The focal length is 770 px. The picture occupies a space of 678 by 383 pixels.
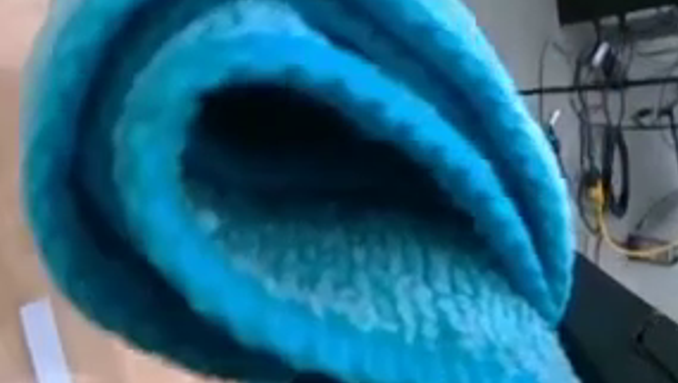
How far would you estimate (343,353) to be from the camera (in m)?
0.067

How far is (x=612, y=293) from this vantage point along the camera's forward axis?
80 mm

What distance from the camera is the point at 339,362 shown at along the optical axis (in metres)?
0.067

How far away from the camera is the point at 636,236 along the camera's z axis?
253.9 centimetres

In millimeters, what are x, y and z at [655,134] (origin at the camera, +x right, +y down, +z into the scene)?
(1137, -202, 2681)

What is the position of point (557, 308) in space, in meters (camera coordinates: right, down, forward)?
(0.022, 0.012, 0.077)

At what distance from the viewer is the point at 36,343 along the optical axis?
0.237m

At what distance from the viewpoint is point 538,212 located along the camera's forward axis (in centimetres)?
7.9

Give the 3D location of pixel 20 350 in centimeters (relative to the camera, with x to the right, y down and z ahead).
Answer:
(-9.1, 4.5, 23.3)

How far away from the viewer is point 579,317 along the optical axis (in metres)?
0.075

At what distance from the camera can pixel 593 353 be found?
0.067 meters

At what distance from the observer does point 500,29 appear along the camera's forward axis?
2.038 m

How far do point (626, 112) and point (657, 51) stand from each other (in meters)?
0.320

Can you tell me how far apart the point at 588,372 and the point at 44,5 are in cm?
21.4
